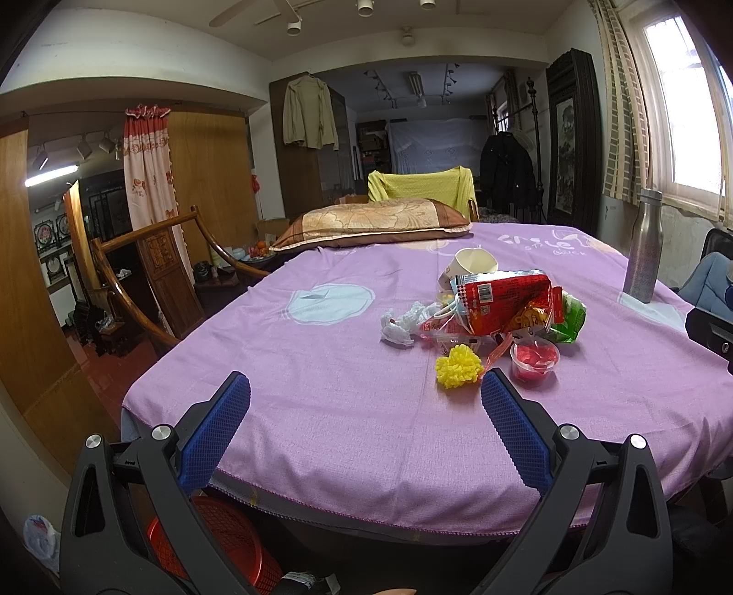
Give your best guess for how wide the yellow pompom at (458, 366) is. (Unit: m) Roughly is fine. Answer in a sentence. The real width of the yellow pompom at (458, 366) is roughly 0.05 m.
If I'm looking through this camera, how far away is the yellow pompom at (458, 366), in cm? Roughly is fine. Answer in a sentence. The camera is separated from the yellow pompom at (458, 366) by 27 cm.
